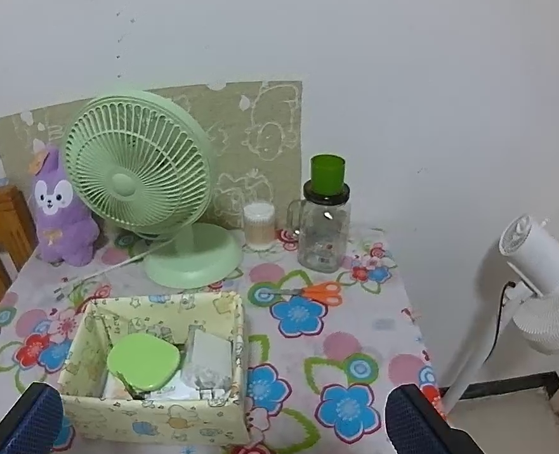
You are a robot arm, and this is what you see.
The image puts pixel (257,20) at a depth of 0.58 m.
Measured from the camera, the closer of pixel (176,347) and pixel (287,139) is pixel (176,347).
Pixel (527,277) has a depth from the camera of 0.66 m.
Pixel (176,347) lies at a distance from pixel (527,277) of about 0.66 m.
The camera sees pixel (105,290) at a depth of 0.62 m.
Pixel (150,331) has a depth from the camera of 0.48 m.
